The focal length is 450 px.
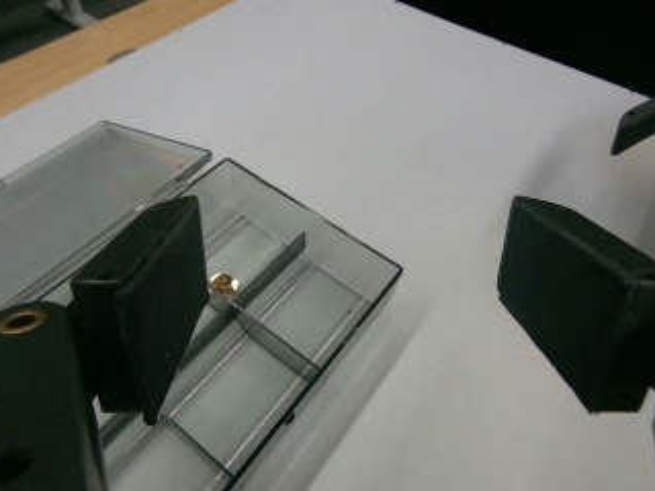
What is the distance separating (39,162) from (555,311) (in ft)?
1.097

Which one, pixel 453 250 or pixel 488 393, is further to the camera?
pixel 453 250

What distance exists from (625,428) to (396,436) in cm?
12.1

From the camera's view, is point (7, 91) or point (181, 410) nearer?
point (181, 410)

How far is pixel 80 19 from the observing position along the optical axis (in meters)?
1.567

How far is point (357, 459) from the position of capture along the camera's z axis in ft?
0.696

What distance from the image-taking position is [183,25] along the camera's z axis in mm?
451

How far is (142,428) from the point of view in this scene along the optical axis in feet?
0.687

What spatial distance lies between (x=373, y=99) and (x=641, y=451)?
301 millimetres

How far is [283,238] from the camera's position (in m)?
0.278

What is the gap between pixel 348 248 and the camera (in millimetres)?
239

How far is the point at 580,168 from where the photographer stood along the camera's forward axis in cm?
34.5

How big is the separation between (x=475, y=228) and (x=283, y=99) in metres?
0.189

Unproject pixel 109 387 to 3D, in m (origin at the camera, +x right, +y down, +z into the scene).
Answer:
(-0.037, 0.024, 0.075)

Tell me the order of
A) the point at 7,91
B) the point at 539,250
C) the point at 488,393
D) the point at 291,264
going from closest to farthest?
the point at 539,250, the point at 488,393, the point at 291,264, the point at 7,91

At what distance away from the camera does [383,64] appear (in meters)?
0.412

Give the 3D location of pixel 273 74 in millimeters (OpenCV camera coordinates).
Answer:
(-48, -151, 391)
